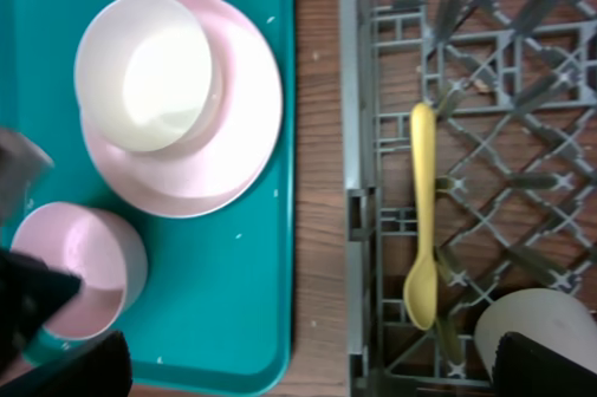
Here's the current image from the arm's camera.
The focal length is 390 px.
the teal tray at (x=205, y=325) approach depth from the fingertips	0.204 meters
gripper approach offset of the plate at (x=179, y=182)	0.250 meters
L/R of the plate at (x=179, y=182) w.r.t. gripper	left
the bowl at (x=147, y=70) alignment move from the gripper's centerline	left by 0.149 meters / up by 0.044 meters
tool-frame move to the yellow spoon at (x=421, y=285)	right by 0.076 meters / down by 0.087 meters / forward by 0.150 meters
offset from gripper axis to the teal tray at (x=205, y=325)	left by 0.099 meters / down by 0.171 meters
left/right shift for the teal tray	left by 0.099 meters
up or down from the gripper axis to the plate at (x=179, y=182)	down
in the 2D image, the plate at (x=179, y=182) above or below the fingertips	above
